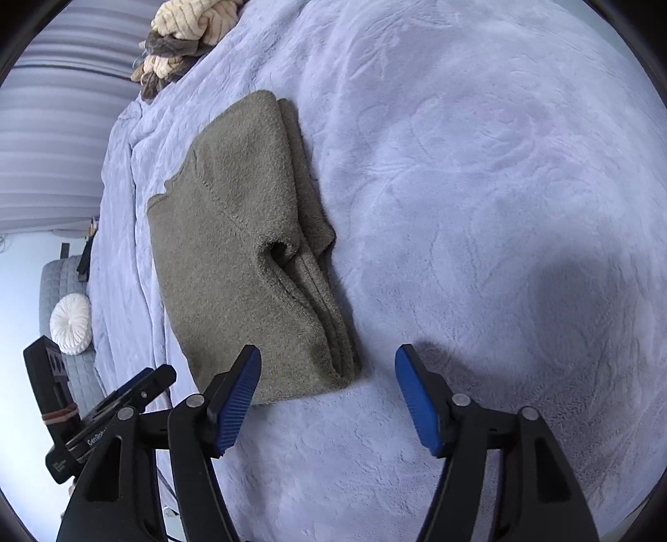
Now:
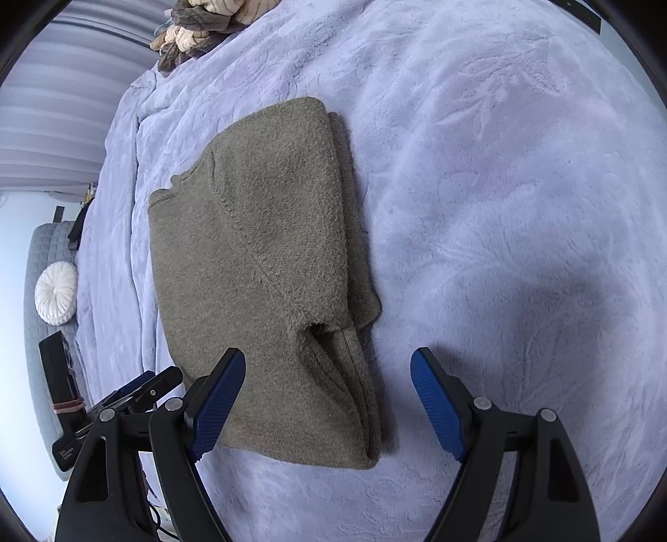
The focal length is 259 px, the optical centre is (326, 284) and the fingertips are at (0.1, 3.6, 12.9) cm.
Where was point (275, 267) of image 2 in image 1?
[245, 218]
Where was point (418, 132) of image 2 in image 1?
[339, 91]
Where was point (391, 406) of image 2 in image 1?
[361, 328]
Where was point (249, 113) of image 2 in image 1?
[219, 114]
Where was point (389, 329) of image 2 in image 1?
[344, 251]
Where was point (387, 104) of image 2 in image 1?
[318, 80]
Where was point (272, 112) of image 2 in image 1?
[235, 108]
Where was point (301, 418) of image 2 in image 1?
[279, 351]
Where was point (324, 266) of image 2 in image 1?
[275, 201]
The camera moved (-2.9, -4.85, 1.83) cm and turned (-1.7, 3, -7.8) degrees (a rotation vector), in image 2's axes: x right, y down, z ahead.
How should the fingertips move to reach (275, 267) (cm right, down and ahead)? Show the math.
Match in image 1: (245, 218)
Lens distortion: small
Corrected for the turn = (245, 218) rotated by (1.7, -3, 7.8) degrees = (240, 197)
Shift in y = 197 - 267 = -70 px
Pixels from centre = 197 - 284 = -87 px
Depth = (focal length * move down - pixels from centre * move ahead) / shift = (259 * (-4.85) - (-87) * 1.83) / (-70) = (-1256.15 - (-159.21)) / (-70) = -1096.94 / (-70) = 15.7 cm
Right of the camera = (x - centre x) * depth / focal length = (275 - 326) * 15.7 / 259 = -3.1 cm
Down from the camera = (y - centre y) * depth / focal length = (267 - 284) * 15.7 / 259 = -1.0 cm
Offset = (right, down, depth) - fingertips = (-3.1, -1.0, 15.7) - (0.1, 3.6, 12.9) = (-3.2, -4.6, 2.8) cm
Between the fingers? no
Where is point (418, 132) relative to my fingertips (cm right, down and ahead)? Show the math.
Match in image 1: (339, 91)
Lens distortion: too large to triangulate
Depth by eye: about 11.8 cm
Right of the camera: about 5.1 cm
Down from the camera: about -8.4 cm
Offset = (right, down, depth) - fingertips = (5.1, -8.4, 11.8) - (0.1, 3.6, 12.9) = (5.0, -12.0, -1.1) cm
Between the fingers? no
